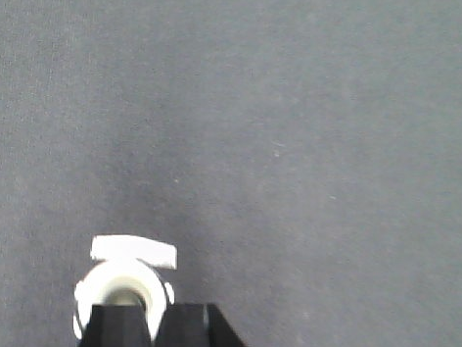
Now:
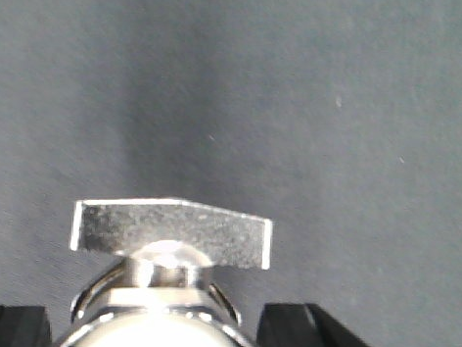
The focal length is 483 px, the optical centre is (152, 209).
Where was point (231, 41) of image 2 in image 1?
[189, 111]
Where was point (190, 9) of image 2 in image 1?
[156, 88]
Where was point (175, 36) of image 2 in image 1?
[144, 107]
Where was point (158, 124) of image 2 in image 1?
[130, 173]
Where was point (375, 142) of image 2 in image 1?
[309, 184]
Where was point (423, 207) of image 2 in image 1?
[355, 234]
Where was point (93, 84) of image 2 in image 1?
[77, 143]
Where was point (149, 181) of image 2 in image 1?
[123, 218]
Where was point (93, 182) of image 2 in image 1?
[74, 220]
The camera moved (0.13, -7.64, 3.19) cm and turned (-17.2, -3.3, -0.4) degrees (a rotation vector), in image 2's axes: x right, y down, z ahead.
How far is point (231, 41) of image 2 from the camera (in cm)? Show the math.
In image 1: (189, 111)
Lens distortion: small
Without the rotation = (189, 111) rotated by (17.2, 3.3, 0.4) degrees = (225, -56)
Disparity in y = -56 − 41 = -97 px
Pixels from centre = -56 − 209 = -265 px
Depth = (focal length × move down − pixels from centre × move ahead) ÷ disparity = (483 × (-7.64) − (-265) × 3.19) ÷ (-97) = (-3690.12 − (-845.35)) ÷ (-97) = -2844.77 ÷ (-97) = 29.3 cm
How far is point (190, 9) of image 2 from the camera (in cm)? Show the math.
In image 1: (156, 88)
Lens distortion: small
Without the rotation = (156, 88) rotated by (17.2, 3.3, 0.4) degrees = (188, -85)
Disparity in y = -85 − 9 = -94 px
Pixels from centre = -85 − 209 = -294 px
Depth = (focal length × move down − pixels from centre × move ahead) ÷ disparity = (483 × (-7.64) − (-294) × 3.19) ÷ (-94) = (-3690.12 − (-937.86)) ÷ (-94) = -2752.26 ÷ (-94) = 29.3 cm
